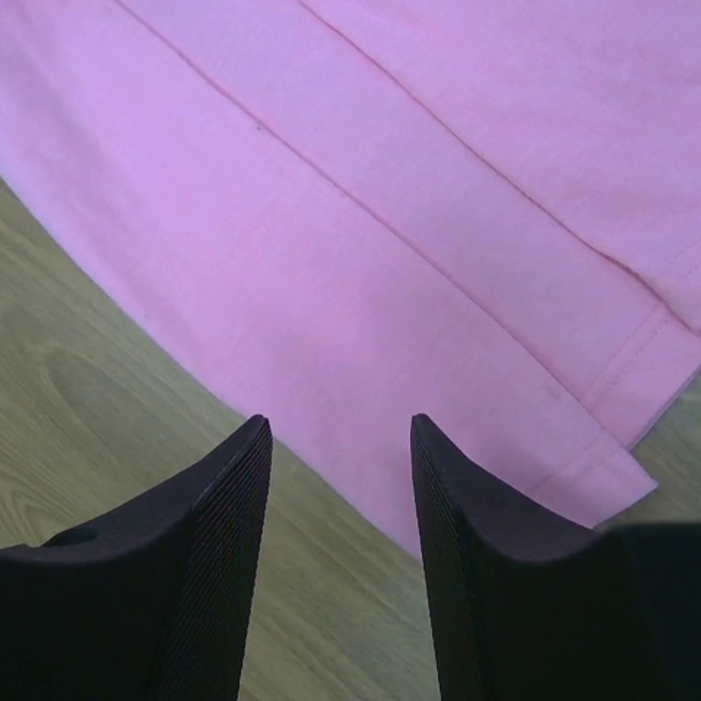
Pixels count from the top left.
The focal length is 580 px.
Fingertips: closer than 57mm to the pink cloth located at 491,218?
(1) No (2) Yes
(1)
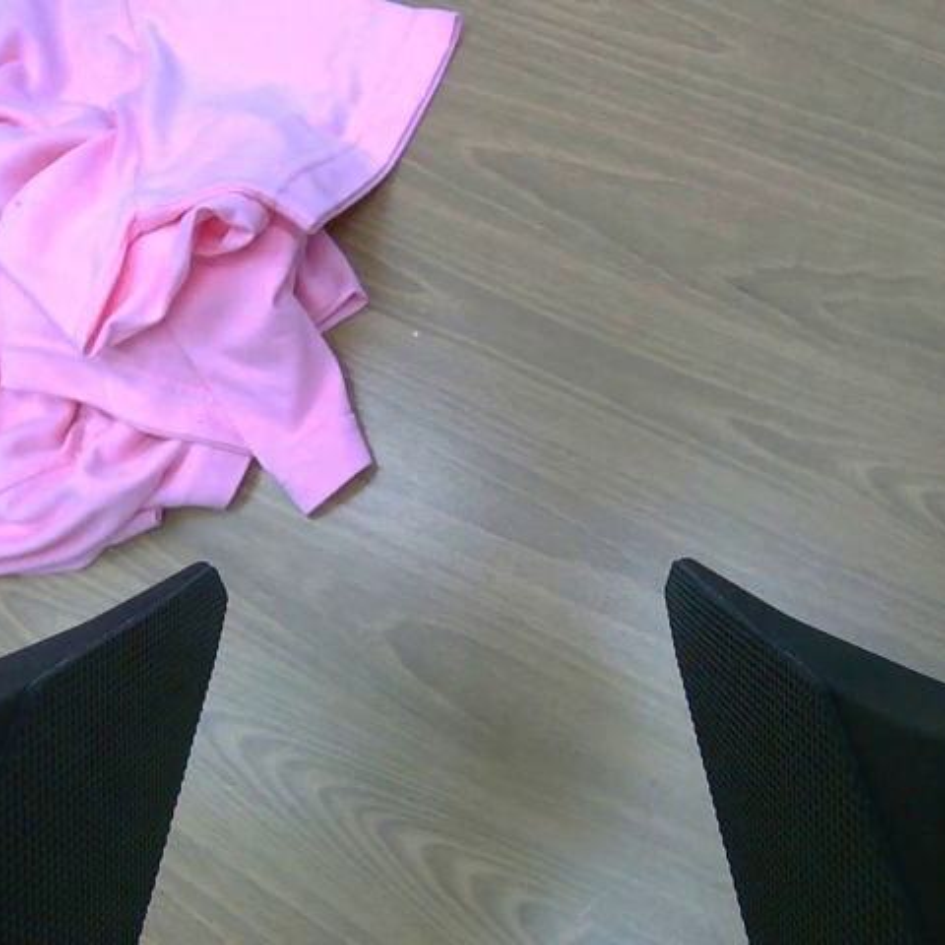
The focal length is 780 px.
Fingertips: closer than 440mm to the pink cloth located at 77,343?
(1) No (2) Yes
(2)
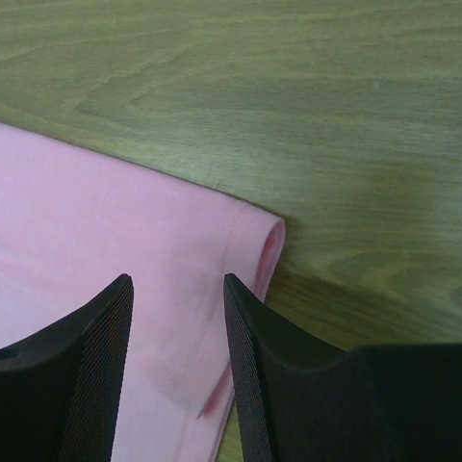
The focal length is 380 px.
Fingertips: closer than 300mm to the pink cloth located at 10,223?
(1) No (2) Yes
(2)
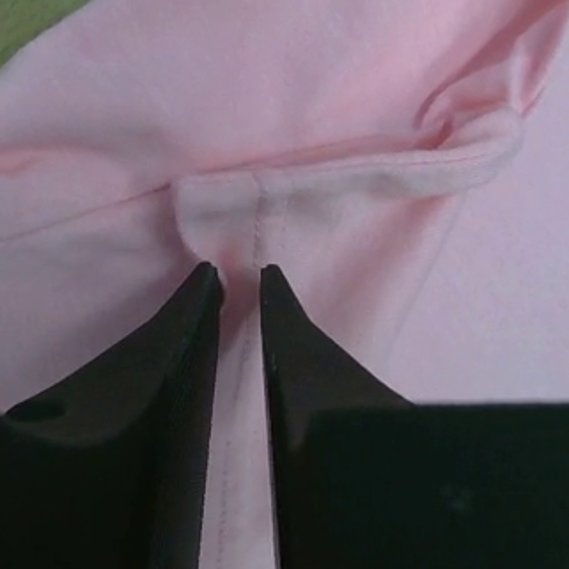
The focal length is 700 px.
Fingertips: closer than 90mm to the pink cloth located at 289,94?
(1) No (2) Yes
(2)
